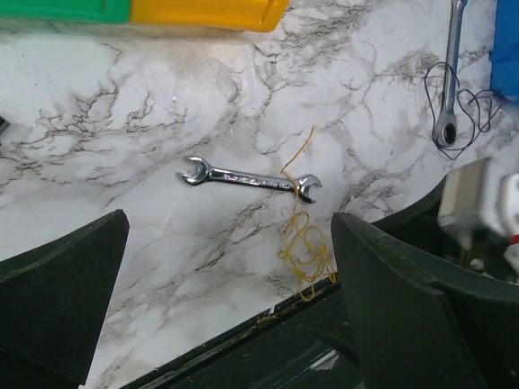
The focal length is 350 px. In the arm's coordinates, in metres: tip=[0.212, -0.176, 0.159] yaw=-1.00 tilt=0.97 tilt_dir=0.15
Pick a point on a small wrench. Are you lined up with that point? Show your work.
Small wrench: pixel (249, 179)
Spot straight below the gripper: (142, 198)
Error right in the image ≈ 0.095 m
Error up in the image ≈ 0.014 m
Image right, in the arm's axes = (cos(yaw), sin(yaw)) = (cos(-1.00), sin(-1.00)) = (0.540, -0.841)
Image up, in the arm's axes = (-sin(yaw), cos(yaw)) = (0.841, 0.540)
Move = error right × image right + error up × image up = 0.095 × (0.540, -0.841) + 0.014 × (0.841, 0.540) = (0.063, -0.072) m
Target = tip + move = (0.212, -0.176) + (0.063, -0.072) = (0.275, -0.248) m
Length of the move = √(0.063² + (-0.072)²) = 0.096 m
Lined up (within 0.02 m)? 0.096 ≥ 0.02, so no
